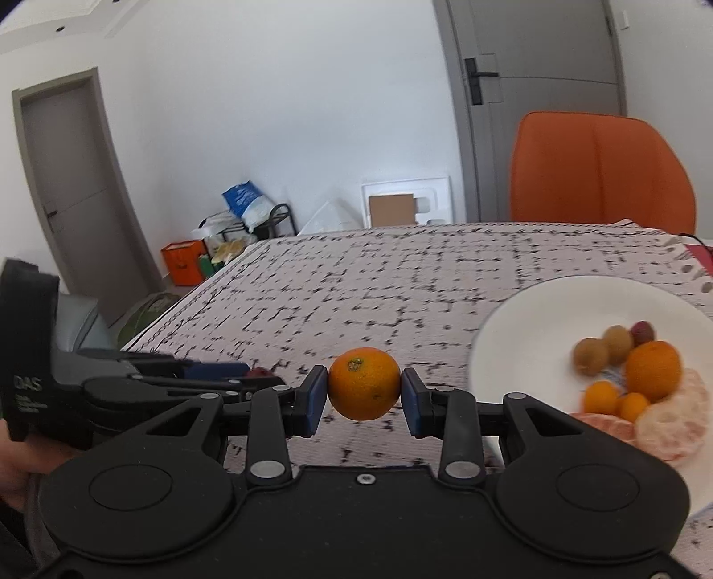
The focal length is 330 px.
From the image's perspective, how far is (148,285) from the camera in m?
2.406

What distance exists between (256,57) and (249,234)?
3.541 feet

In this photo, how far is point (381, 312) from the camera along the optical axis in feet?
0.999

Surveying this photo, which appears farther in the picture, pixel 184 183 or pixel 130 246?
pixel 130 246

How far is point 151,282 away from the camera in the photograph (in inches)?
94.31

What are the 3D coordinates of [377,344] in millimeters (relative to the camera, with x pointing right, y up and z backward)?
(9, -41, -271)

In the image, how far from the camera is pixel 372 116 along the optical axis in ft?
4.931

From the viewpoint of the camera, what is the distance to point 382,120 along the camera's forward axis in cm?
149.9

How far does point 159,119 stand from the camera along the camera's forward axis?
1.792 meters

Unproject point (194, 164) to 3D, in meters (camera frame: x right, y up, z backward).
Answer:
(-1.166, 0.881, -1.923)

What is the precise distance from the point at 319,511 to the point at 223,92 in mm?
2179

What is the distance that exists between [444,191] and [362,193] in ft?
1.431

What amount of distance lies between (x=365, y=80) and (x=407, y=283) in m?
1.492

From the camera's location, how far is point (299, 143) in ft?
5.535

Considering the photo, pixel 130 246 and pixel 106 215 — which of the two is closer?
pixel 106 215

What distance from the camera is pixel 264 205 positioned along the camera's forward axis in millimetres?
1841

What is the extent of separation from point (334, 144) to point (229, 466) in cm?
171.5

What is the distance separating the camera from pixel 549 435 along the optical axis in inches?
2.80

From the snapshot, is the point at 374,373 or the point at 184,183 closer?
the point at 374,373

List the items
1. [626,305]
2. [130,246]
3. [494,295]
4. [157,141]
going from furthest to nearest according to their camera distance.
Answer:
[130,246] > [157,141] > [494,295] > [626,305]

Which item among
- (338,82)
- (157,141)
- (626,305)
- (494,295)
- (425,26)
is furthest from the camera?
(157,141)

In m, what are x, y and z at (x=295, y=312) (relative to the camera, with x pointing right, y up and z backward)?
(-0.072, -0.019, -0.335)

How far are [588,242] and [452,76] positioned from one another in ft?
4.353
